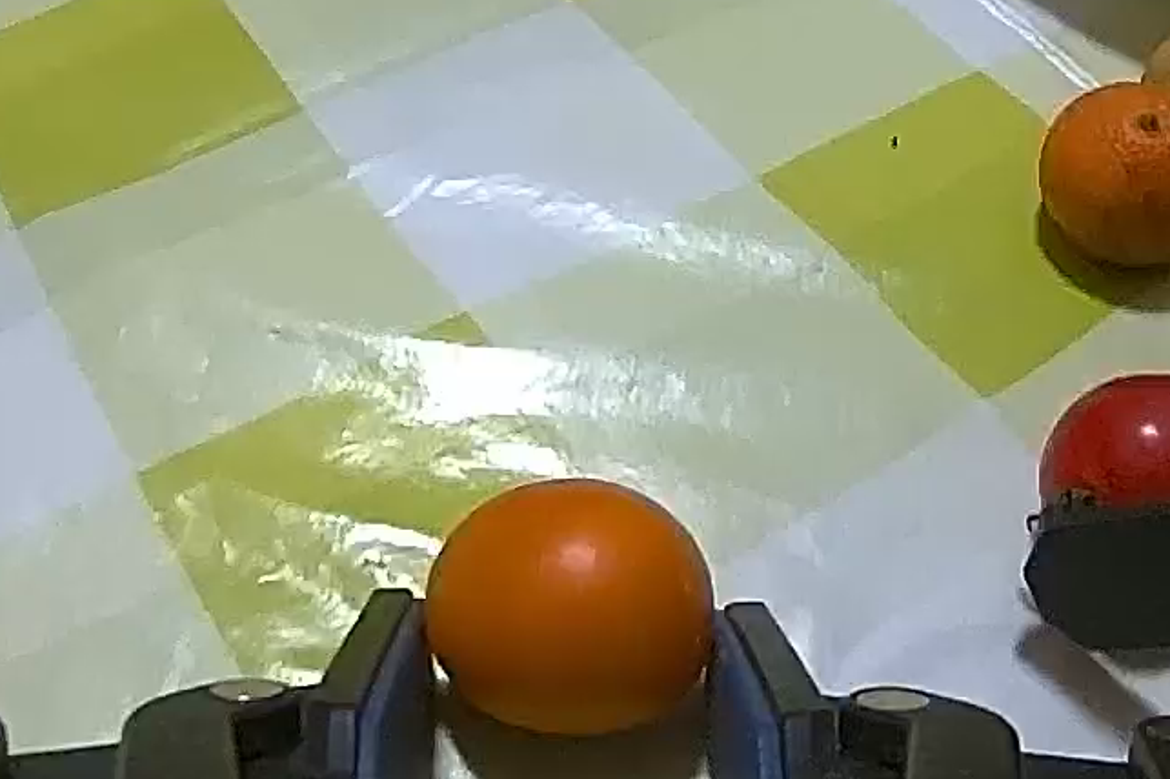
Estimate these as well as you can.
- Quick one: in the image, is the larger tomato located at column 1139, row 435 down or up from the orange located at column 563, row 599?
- Up.
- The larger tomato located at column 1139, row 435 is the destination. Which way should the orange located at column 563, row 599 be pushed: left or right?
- Right.
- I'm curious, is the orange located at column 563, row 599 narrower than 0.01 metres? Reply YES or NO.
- NO.
